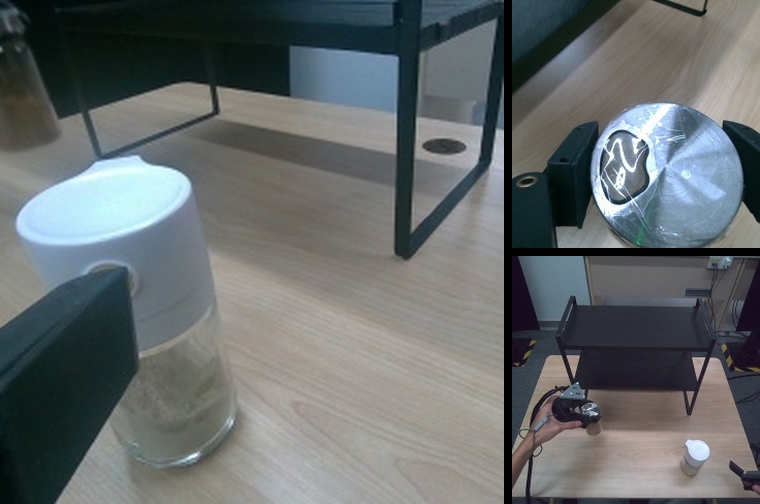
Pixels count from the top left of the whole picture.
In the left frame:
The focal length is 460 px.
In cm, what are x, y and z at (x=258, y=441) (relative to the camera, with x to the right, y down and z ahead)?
(0.5, 10.7, 25.9)

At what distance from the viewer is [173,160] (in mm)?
667

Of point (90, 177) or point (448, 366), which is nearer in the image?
point (90, 177)

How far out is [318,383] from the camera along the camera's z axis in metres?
0.289

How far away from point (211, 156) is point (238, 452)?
481 millimetres

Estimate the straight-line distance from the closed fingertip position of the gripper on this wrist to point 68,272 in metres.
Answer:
0.110

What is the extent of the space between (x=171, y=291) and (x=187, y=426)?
0.085 metres

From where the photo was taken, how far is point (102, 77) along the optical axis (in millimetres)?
1181

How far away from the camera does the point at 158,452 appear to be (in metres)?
0.242

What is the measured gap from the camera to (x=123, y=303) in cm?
9.2

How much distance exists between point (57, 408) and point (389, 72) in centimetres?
196.0

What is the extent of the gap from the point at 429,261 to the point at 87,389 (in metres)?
0.356

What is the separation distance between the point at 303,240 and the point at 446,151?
0.956 feet

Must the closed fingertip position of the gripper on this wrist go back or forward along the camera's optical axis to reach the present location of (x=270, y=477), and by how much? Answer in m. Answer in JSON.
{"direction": "forward", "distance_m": 0.130}

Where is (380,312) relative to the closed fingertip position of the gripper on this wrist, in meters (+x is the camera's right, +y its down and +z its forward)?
(0.075, 0.039, 0.228)

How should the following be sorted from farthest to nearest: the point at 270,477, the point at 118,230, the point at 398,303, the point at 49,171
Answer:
the point at 49,171 > the point at 398,303 > the point at 270,477 > the point at 118,230

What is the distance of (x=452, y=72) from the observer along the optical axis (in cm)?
162.1

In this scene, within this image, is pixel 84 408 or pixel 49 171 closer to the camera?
pixel 84 408

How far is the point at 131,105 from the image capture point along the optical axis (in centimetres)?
95.2

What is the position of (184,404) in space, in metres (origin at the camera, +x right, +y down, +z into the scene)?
(-0.032, 0.073, 0.226)

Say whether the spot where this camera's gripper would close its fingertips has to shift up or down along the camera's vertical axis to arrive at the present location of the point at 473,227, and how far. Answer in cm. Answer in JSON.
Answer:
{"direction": "up", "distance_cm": 3.0}

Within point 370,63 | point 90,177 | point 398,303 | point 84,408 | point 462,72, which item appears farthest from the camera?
point 370,63

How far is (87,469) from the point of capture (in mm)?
261

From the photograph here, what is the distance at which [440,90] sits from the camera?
1.710m

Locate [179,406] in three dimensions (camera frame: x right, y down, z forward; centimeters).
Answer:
(-3.4, 7.4, 22.6)

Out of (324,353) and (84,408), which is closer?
(84,408)

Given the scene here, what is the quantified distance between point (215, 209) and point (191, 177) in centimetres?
10.5
